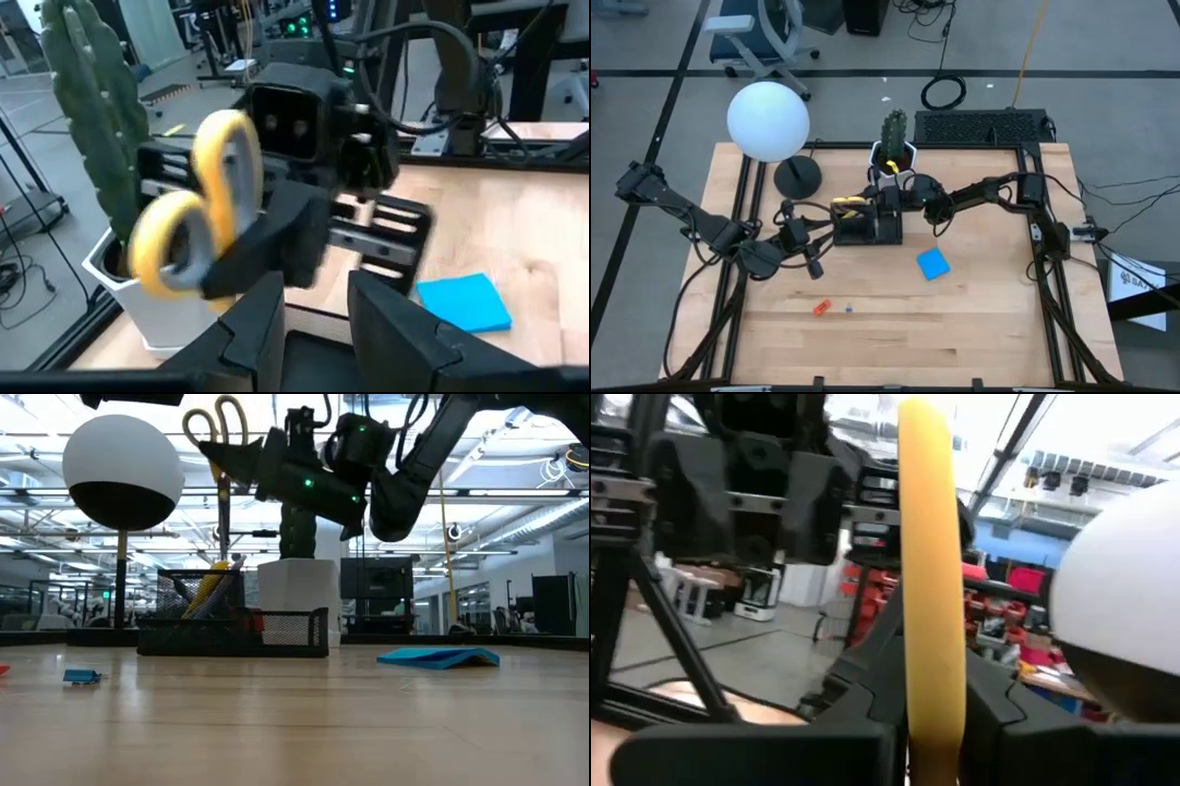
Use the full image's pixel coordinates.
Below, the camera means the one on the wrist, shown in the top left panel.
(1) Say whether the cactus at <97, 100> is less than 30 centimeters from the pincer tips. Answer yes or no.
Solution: Yes
